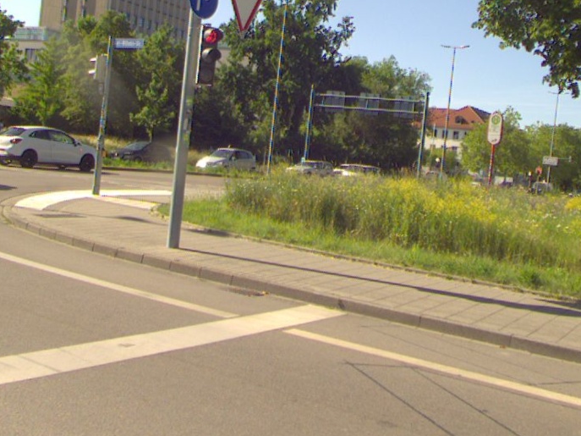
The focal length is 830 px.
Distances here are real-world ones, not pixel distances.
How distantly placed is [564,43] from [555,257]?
1274 cm

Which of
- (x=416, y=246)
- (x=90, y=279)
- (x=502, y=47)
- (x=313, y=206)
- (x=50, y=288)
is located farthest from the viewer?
(x=502, y=47)

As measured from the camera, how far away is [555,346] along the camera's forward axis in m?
8.61

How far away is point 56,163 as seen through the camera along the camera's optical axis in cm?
2916

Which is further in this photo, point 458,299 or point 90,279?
point 458,299

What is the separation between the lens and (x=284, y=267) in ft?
38.1

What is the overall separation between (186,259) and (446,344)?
13.9 ft

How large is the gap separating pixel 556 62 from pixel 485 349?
1942cm

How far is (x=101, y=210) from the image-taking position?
16.6 metres

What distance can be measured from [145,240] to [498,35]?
17707mm

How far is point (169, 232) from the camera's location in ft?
46.4

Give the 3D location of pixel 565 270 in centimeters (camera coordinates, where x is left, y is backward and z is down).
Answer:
(-416, -1282, 76)

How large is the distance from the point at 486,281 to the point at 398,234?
8.57ft

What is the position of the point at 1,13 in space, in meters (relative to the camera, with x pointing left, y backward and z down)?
(18.49, -52.19, -12.51)

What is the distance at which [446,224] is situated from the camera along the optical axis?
46.1 ft

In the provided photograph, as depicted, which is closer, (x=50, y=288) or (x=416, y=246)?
(x=50, y=288)

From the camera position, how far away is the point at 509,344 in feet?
28.9

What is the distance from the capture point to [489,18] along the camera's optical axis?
86.7 ft

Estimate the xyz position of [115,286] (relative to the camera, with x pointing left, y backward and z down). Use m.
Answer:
(1.95, -9.28, 0.73)

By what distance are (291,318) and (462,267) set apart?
4449 mm

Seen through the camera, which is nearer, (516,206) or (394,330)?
(394,330)

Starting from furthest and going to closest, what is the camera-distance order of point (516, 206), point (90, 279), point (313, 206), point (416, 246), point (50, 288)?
1. point (516, 206)
2. point (313, 206)
3. point (416, 246)
4. point (90, 279)
5. point (50, 288)

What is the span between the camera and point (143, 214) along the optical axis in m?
16.3
